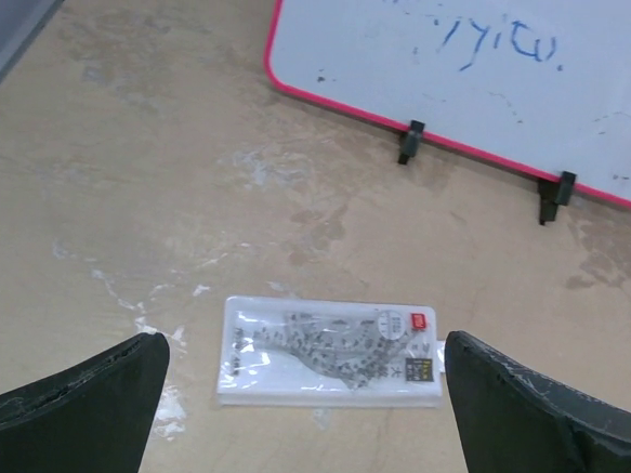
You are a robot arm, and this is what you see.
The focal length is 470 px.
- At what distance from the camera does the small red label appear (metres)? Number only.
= 0.39
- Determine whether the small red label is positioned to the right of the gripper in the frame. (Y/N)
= Y.
